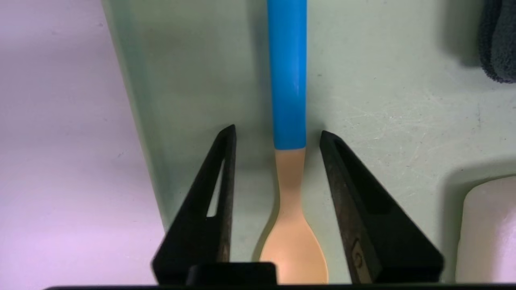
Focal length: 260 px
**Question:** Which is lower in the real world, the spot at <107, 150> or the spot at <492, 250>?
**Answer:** the spot at <107, 150>

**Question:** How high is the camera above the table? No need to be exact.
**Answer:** roughly 12 cm

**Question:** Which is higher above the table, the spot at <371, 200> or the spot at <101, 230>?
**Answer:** the spot at <371, 200>

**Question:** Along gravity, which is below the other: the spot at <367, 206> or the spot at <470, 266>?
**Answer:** the spot at <470, 266>

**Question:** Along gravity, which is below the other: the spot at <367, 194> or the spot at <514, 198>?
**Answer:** the spot at <514, 198>

